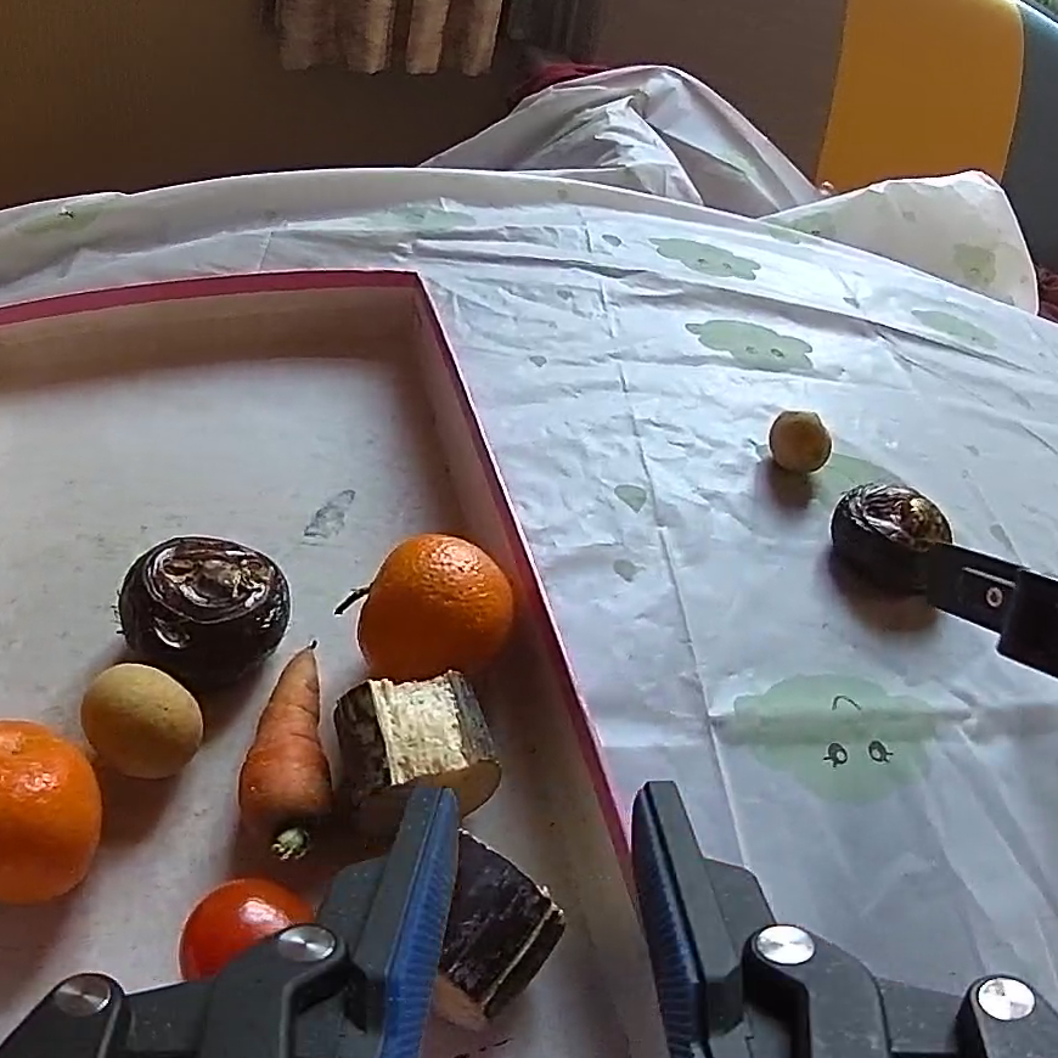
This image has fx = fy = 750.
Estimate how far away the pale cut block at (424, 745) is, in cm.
15.4
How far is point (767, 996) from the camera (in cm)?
7.3
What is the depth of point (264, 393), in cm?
25.4
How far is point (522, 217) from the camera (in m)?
0.389
